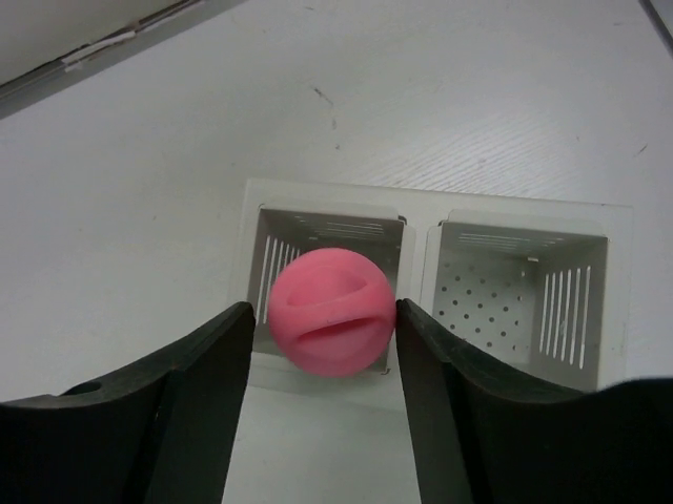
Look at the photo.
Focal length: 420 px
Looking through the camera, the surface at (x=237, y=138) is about 15 in away.
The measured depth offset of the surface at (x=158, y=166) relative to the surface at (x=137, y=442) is 12 in.
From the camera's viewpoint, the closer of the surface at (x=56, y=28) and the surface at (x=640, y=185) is the surface at (x=640, y=185).
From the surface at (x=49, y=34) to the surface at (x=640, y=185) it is 21 in.
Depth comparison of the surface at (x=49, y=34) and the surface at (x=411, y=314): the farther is the surface at (x=49, y=34).
